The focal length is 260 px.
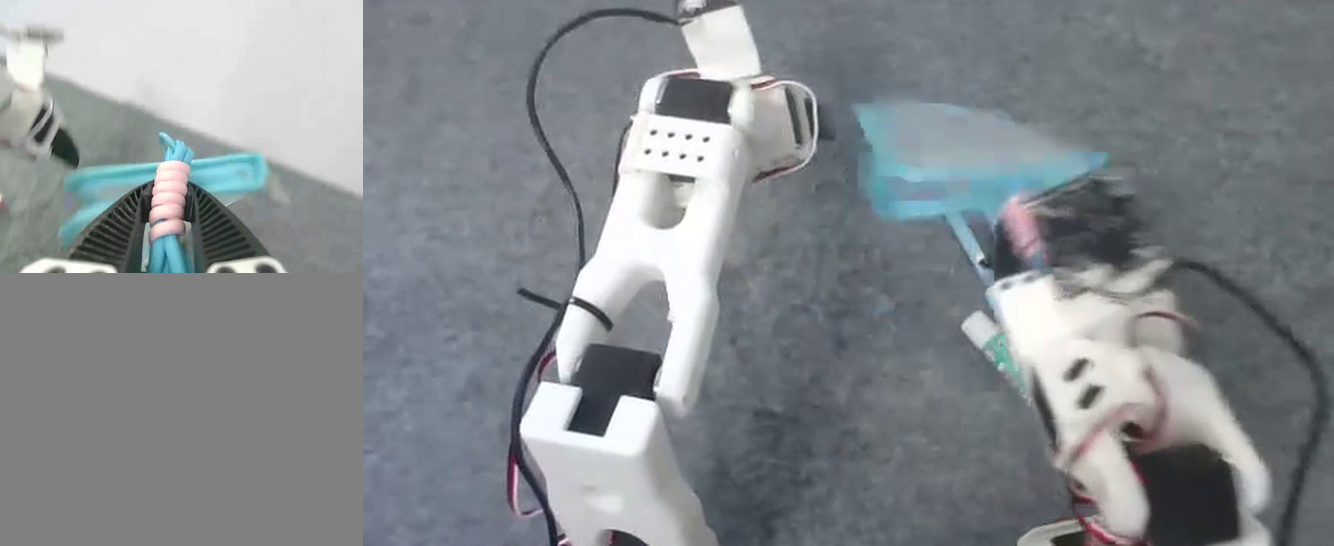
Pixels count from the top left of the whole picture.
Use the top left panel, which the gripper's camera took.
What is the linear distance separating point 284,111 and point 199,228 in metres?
0.48

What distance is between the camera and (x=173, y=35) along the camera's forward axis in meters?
0.49

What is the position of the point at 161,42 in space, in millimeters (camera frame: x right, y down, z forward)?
(-48, -184, 503)

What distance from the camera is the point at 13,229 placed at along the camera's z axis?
1.012 feet

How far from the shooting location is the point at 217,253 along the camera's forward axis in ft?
0.27

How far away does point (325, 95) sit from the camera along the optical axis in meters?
0.50

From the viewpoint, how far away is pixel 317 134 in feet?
1.78

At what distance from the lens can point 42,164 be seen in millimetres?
381

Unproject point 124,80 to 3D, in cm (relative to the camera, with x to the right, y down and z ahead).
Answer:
(-14.0, -12.6, 58.0)

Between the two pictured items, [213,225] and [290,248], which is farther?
[290,248]

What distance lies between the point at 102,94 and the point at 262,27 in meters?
0.36

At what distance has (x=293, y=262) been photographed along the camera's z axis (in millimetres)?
400

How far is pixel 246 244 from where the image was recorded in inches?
3.32

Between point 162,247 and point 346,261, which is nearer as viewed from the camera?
point 162,247

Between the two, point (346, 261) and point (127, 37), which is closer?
point (346, 261)

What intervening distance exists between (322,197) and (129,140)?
1.336ft

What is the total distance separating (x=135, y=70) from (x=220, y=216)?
50.7 cm
